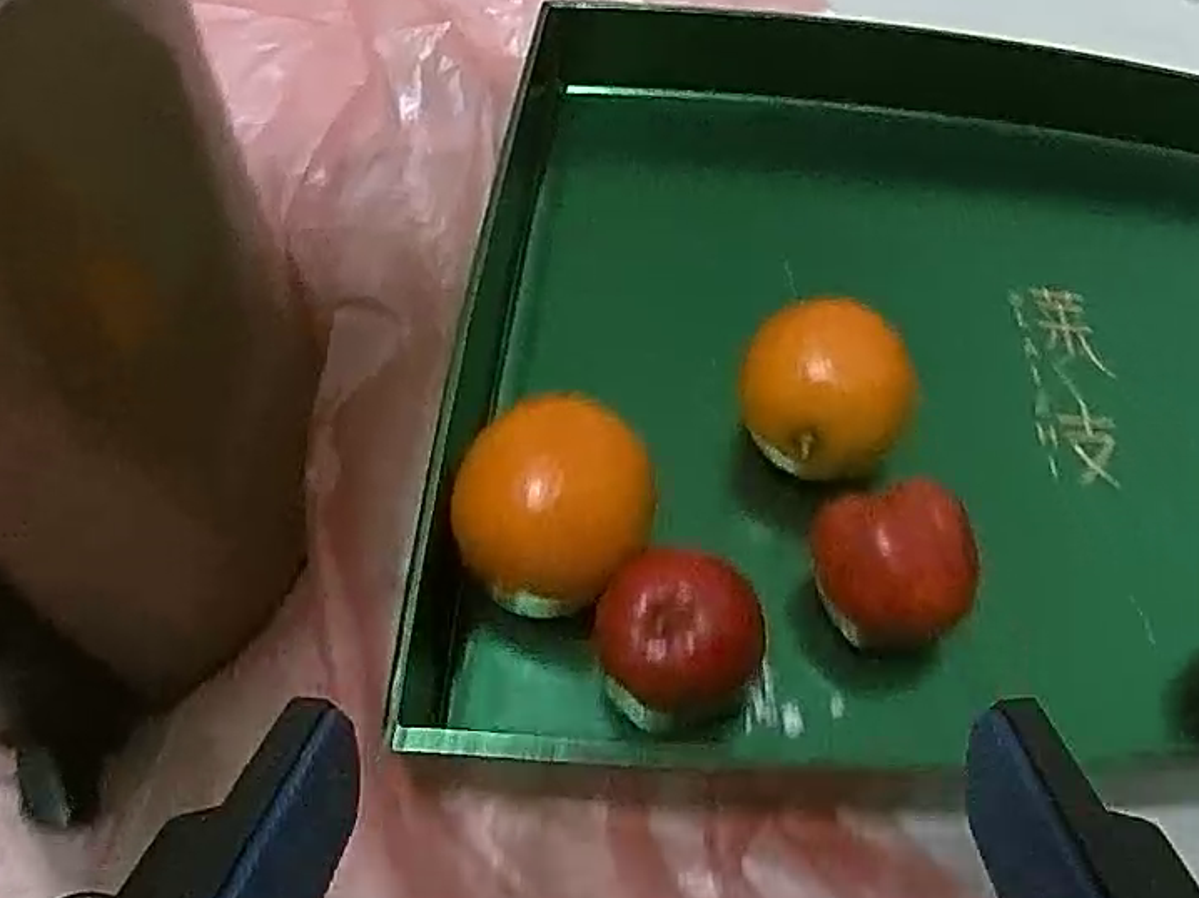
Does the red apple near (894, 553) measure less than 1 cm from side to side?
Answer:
nope
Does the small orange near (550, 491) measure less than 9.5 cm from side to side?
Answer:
yep
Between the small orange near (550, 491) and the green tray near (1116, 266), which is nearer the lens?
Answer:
the small orange
